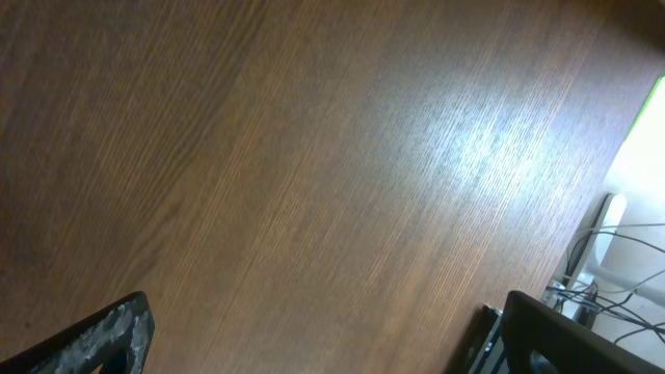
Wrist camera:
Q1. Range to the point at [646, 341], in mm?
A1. 1297 mm

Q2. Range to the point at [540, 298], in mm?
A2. 367 mm

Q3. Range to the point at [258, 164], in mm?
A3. 285 mm

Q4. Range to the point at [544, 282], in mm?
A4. 365 mm

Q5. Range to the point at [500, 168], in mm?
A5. 331 mm

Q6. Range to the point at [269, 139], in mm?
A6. 283 mm

